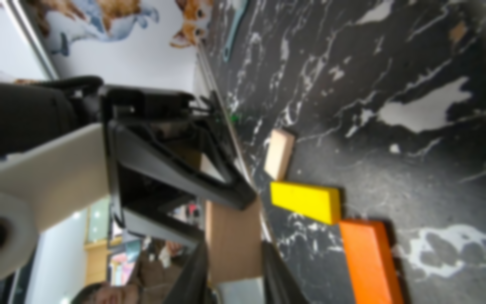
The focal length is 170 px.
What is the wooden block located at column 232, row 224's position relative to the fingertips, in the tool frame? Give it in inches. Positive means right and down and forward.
-0.1, -0.7, 0.1
